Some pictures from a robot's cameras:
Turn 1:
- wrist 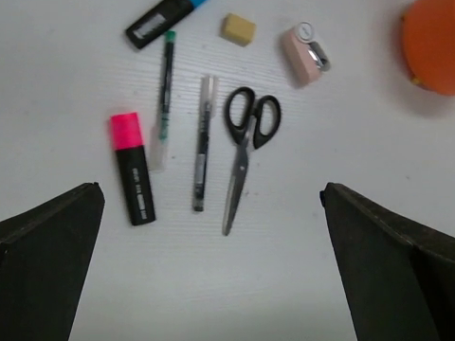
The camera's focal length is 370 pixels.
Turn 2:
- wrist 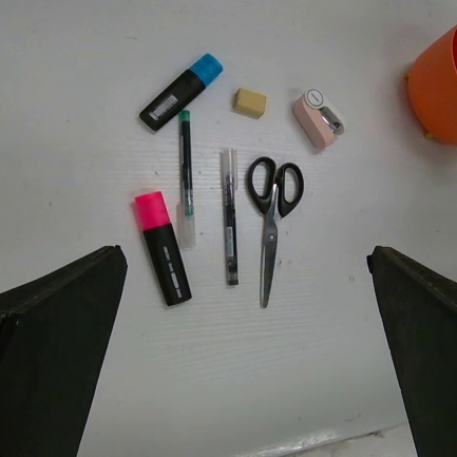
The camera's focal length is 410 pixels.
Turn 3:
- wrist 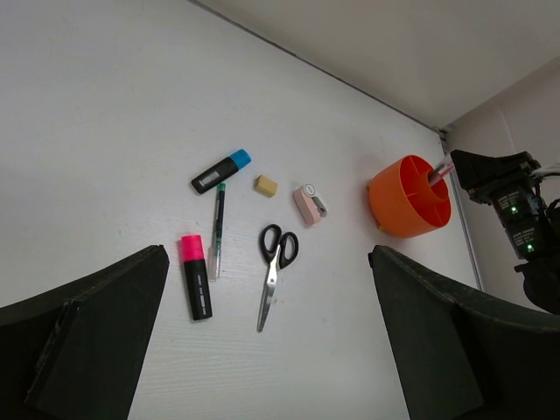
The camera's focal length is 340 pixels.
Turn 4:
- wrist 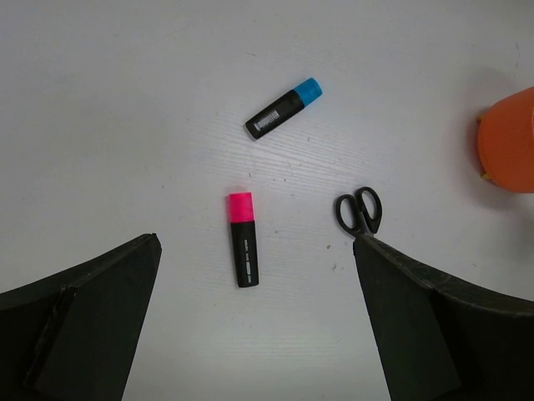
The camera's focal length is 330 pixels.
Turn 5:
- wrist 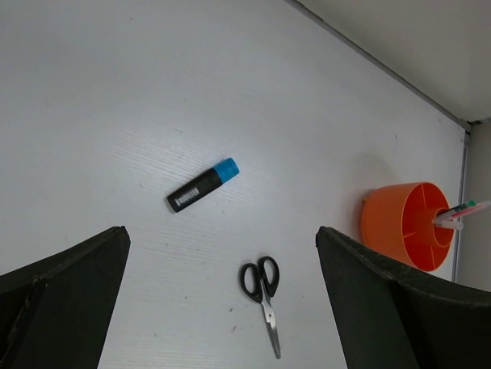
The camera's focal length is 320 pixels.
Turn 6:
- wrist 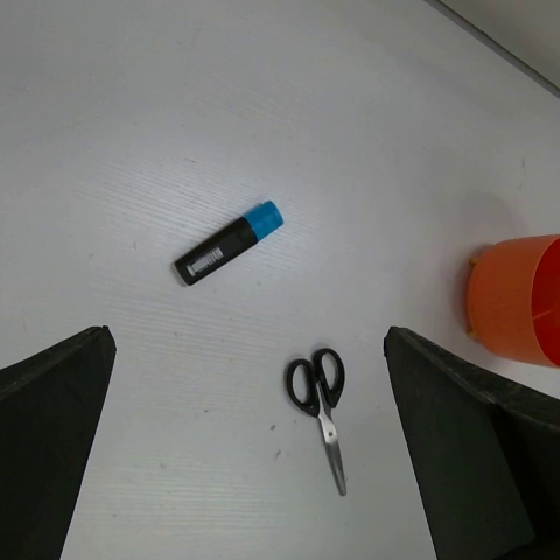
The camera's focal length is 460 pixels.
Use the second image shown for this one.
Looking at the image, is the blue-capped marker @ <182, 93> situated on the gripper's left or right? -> Left.
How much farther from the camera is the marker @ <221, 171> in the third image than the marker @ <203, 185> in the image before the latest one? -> 8.3 centimeters.
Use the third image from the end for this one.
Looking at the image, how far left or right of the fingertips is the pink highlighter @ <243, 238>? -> 2.2 centimeters to the left.
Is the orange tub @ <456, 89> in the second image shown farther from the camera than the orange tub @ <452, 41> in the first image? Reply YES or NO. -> YES.
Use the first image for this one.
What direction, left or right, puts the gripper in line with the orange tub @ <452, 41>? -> Right.
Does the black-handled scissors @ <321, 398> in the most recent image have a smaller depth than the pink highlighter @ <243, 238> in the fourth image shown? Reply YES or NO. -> NO.
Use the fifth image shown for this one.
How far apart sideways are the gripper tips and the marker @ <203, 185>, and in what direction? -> 3.5 centimeters to the left.
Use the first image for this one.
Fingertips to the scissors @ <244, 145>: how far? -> About 24.7 centimeters.
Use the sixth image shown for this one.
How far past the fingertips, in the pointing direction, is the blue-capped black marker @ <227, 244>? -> About 19.2 centimeters.
